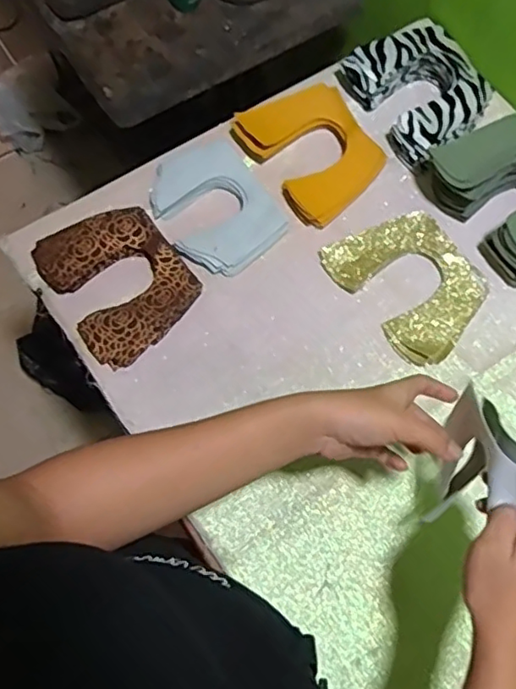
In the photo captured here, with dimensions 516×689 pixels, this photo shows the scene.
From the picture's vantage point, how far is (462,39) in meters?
0.796

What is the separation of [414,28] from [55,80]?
1126mm

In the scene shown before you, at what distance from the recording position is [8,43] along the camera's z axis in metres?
1.876

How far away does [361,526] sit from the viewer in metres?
0.587

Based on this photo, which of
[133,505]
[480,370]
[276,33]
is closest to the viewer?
[133,505]

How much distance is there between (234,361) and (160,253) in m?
0.143

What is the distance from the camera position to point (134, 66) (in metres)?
0.795

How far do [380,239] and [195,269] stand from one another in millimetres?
211

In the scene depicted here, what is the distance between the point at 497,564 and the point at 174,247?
470 millimetres

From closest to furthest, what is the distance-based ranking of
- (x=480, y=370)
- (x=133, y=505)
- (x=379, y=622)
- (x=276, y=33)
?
(x=133, y=505) < (x=379, y=622) < (x=480, y=370) < (x=276, y=33)

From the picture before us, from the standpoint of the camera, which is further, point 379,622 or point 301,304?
point 301,304

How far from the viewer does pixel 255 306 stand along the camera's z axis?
0.680m

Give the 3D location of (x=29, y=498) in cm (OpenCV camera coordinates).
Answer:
(-13.6, 9.2, 36.8)

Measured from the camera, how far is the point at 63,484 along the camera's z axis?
0.386 metres

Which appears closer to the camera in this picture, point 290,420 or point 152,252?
point 290,420

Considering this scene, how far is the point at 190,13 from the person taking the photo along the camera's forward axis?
836 millimetres

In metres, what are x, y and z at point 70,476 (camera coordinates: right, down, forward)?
(-0.118, 0.084, 0.391)

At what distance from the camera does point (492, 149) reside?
660 millimetres

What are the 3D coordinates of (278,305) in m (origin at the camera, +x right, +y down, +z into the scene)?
(0.023, -0.043, 0.681)

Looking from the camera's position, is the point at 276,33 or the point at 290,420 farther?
the point at 276,33

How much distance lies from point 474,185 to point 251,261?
25.3cm

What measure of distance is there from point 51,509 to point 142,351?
29.9cm

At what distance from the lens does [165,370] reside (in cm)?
65.8
